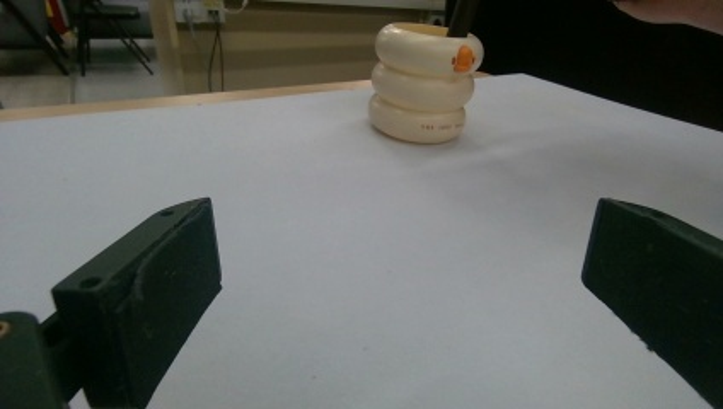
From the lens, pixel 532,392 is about one hundred fifty-seven millimetres away.
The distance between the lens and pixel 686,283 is sixty-seven millimetres.
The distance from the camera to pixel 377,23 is one thousand six hundred eighty-five millimetres.
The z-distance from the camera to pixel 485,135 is four hundred fifteen millimetres.
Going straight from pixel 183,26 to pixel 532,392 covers one thousand five hundred eighty-four millimetres.
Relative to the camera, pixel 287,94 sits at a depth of five hundred twelve millimetres.
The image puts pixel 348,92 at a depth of four hundred ninety-seven millimetres.
